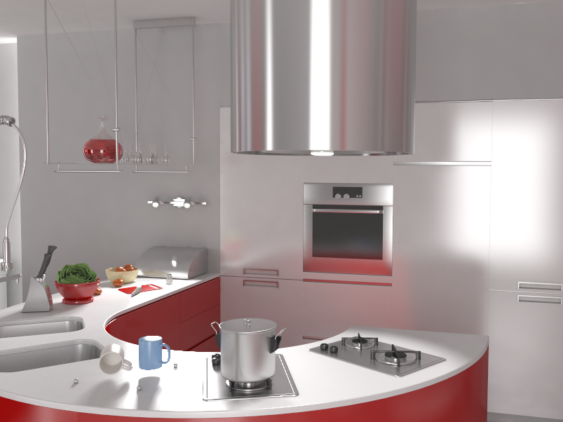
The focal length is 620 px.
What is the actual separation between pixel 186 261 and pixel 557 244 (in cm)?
234

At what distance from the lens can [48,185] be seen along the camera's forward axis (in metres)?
4.76

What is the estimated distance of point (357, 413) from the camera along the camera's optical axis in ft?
6.39

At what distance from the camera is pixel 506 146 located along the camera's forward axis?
3723mm

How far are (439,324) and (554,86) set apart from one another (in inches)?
63.6

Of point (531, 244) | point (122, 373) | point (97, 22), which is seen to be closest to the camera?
point (122, 373)

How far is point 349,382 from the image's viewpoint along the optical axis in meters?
2.08

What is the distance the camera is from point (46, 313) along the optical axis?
3.13 metres

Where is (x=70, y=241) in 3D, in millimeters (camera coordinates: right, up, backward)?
(-1575, -228, -4727)

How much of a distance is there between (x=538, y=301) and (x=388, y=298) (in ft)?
2.99

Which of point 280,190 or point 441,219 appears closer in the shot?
point 441,219

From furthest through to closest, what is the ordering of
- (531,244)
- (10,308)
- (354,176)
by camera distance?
(354,176), (531,244), (10,308)

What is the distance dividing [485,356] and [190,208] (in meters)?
2.48

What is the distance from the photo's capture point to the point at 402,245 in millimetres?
3954

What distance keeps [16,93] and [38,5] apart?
1.35 metres

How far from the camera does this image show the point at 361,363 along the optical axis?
227cm

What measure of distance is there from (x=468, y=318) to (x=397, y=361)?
175 centimetres

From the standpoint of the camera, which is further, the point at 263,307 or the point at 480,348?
the point at 263,307

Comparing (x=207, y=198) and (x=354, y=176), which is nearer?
(x=354, y=176)

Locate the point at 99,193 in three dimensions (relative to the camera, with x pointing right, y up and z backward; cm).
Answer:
(-133, 13, -462)

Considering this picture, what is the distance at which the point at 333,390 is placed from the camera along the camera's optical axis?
6.60 feet

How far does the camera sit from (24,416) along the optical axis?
1.99 metres

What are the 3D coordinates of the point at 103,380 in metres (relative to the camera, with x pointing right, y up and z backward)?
(-0.60, -0.57, -2.13)
